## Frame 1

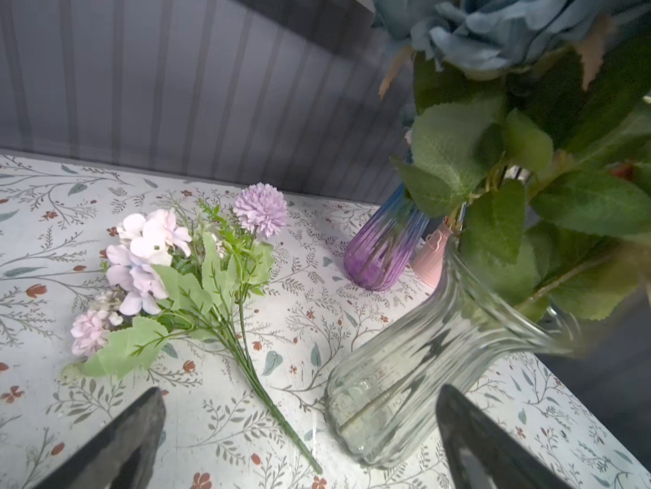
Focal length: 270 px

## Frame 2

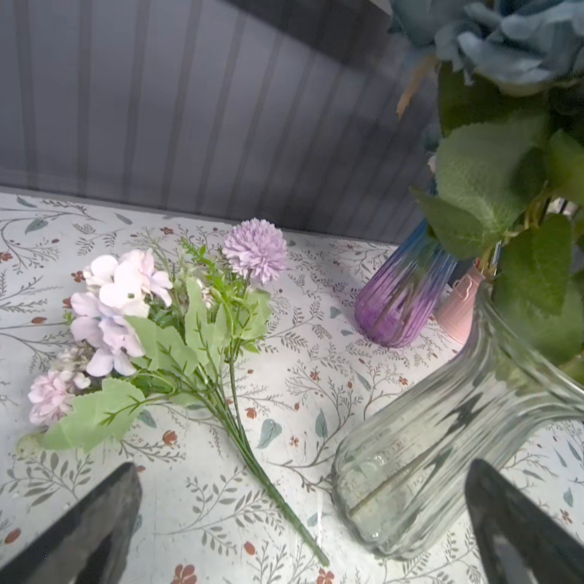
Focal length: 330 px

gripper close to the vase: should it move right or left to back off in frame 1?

Left

